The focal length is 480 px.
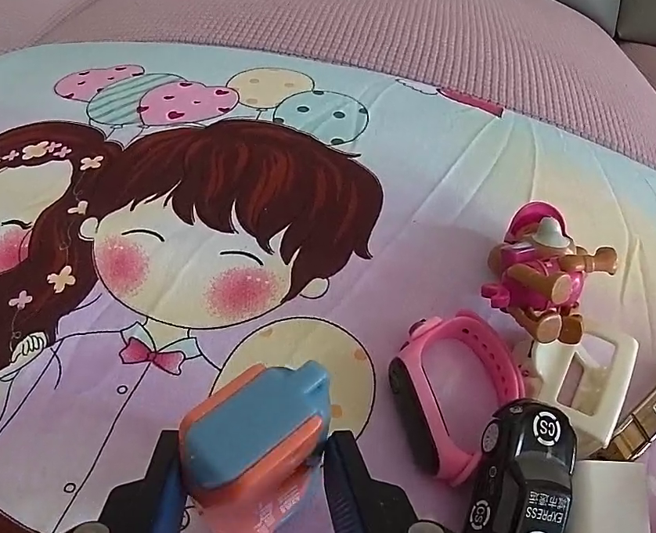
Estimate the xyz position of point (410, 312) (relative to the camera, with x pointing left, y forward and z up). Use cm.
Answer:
(-3.5, 20.2, -1.9)

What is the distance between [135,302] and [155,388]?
42mm

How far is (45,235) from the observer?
0.20 metres

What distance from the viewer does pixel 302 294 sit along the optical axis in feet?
0.66

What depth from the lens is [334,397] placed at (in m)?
0.18

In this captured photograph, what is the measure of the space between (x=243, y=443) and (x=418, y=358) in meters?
0.09

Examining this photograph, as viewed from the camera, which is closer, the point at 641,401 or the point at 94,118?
the point at 641,401

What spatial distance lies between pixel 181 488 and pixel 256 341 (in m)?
0.10

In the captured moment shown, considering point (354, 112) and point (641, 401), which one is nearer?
point (641, 401)

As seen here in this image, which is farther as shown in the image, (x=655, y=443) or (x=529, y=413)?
(x=655, y=443)

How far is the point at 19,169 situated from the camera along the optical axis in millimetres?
232

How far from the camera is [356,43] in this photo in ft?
1.31

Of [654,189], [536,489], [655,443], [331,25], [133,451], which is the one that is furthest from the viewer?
[331,25]

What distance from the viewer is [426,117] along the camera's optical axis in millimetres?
306

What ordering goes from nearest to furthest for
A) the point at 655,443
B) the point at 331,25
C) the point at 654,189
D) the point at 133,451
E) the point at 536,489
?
the point at 536,489, the point at 133,451, the point at 655,443, the point at 654,189, the point at 331,25

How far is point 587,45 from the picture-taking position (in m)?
0.52

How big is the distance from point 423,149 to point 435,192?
3.9 cm

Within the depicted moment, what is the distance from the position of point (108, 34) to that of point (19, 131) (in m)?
0.21

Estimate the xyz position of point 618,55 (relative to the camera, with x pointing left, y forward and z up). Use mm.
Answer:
(-432, 561, 314)

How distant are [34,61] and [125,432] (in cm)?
36.2

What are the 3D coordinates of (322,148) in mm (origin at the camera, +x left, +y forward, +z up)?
(2, 268, 67)

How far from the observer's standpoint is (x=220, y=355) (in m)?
0.18

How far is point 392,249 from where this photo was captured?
222 millimetres
